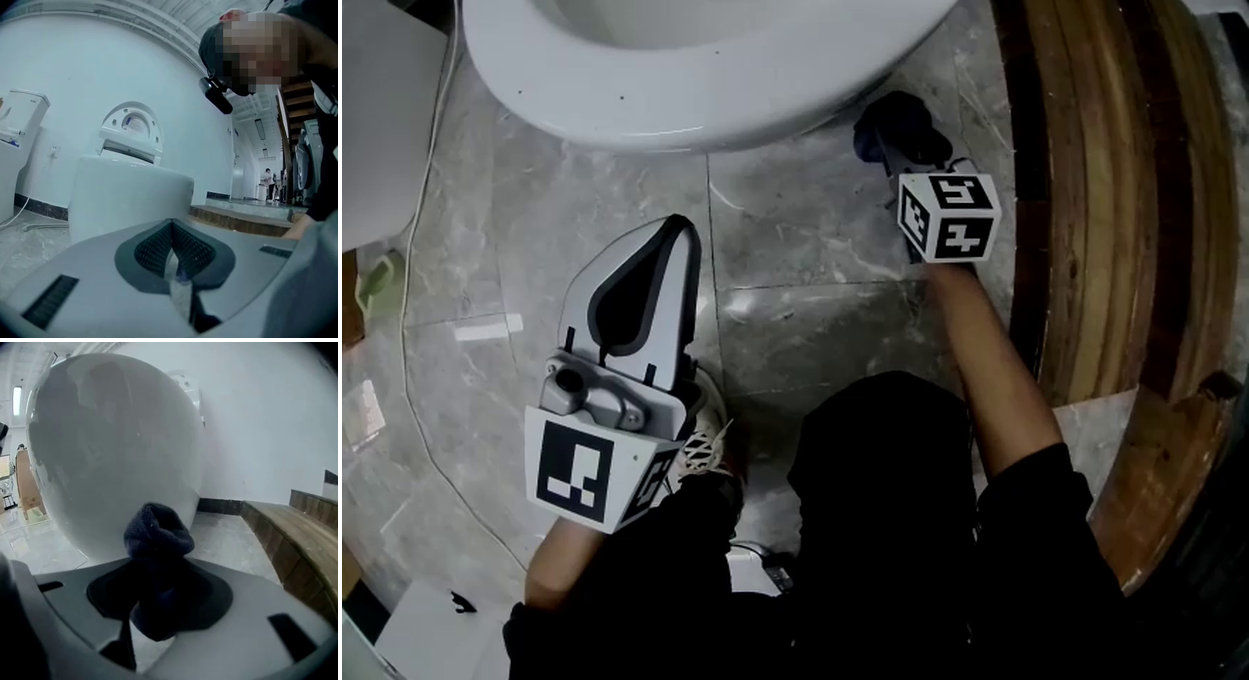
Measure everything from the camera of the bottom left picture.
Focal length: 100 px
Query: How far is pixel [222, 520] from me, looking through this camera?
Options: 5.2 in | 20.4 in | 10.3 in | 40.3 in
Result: 20.4 in
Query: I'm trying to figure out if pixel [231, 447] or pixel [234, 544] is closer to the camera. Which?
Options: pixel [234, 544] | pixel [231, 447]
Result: pixel [234, 544]
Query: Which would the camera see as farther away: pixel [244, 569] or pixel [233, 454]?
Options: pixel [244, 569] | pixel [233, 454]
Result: pixel [233, 454]
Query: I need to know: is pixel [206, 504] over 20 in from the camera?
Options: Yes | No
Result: Yes
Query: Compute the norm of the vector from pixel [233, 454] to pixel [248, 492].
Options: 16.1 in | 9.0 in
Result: 9.0 in
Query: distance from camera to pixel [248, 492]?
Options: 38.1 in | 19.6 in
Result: 19.6 in
